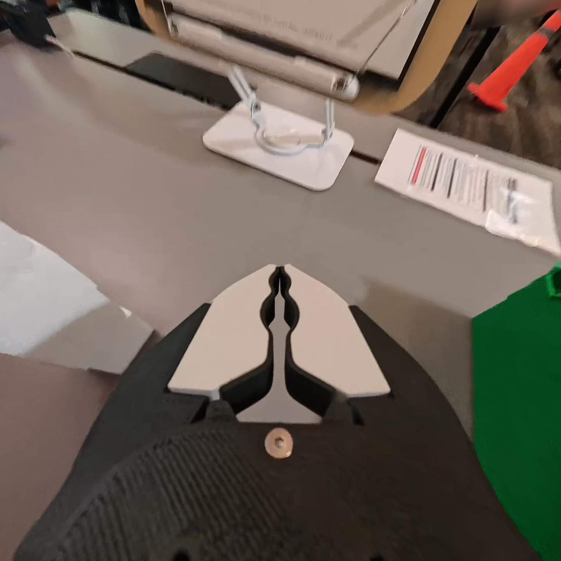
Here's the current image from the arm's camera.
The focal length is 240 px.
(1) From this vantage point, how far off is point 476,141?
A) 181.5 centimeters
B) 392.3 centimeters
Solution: A)
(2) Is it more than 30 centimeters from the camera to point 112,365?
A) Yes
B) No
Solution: B)
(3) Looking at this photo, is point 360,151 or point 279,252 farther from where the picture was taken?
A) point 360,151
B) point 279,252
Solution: A)
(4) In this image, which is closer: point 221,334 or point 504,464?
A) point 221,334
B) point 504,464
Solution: A)
